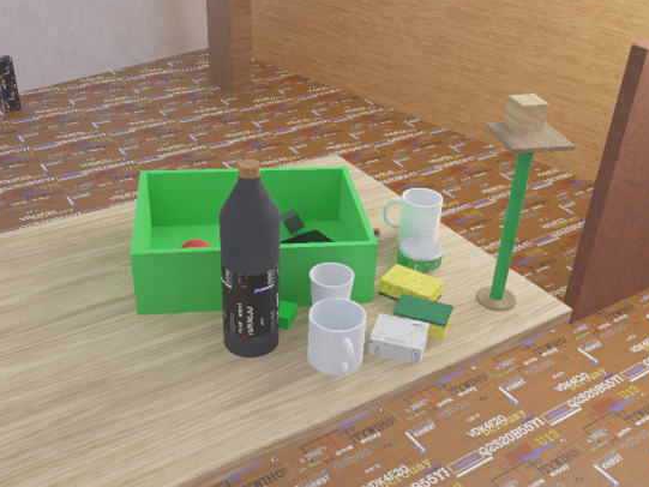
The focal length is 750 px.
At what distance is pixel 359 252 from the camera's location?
1.25 m

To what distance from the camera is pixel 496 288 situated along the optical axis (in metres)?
1.31

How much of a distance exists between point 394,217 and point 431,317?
0.39 m

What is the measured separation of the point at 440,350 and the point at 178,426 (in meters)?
0.43

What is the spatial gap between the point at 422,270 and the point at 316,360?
33.9 centimetres

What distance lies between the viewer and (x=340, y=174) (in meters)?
1.50

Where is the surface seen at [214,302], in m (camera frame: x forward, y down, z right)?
(1.260, 0.100, -0.185)

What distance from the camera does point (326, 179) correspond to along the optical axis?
4.909ft

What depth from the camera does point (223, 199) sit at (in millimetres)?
1486

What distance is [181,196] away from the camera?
1.47 meters

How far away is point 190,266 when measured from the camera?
3.992ft

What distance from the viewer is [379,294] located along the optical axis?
4.364 feet

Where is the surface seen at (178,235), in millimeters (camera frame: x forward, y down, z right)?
(1470, -15, -285)

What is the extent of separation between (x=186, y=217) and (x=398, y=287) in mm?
465

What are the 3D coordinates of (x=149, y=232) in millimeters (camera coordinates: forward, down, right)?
(1434, -21, -333)

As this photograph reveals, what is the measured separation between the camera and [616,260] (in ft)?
8.16

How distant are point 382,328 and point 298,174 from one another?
1.369 feet

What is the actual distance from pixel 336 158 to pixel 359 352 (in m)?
0.77
